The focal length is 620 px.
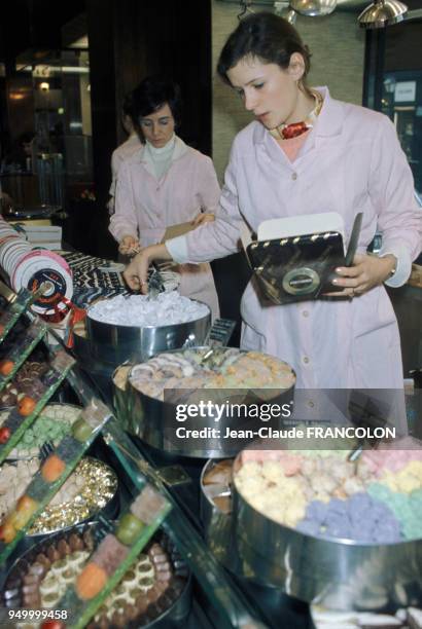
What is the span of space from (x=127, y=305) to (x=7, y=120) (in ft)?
48.2

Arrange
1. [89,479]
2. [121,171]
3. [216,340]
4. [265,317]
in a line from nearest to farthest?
[89,479]
[216,340]
[265,317]
[121,171]

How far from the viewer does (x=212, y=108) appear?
6672 millimetres

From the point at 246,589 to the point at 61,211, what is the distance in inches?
276

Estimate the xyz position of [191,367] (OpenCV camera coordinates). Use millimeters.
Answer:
(-48, 134, 1565)

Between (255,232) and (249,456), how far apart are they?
126 centimetres

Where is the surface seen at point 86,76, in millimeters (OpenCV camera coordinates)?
(-2589, -4975, 12969)

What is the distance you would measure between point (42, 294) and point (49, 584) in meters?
1.15

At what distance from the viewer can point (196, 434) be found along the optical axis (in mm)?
1335

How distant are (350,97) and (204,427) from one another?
6.97 metres

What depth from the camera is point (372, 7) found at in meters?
4.59

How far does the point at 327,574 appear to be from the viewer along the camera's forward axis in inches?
35.9

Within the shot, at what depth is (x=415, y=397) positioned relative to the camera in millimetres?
3307

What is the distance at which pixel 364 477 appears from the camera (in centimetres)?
110

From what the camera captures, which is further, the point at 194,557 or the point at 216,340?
the point at 216,340

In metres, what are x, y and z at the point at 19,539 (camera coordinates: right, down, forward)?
(-0.39, 0.46, 1.26)

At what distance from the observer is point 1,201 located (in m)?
5.99

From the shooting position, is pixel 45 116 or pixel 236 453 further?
pixel 45 116

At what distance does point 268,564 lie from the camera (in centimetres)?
98

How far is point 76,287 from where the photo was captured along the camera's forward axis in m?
2.66

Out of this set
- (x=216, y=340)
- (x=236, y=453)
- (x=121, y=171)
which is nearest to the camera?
(x=236, y=453)

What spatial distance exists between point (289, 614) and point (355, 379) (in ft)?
4.33

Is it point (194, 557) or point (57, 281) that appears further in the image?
point (57, 281)
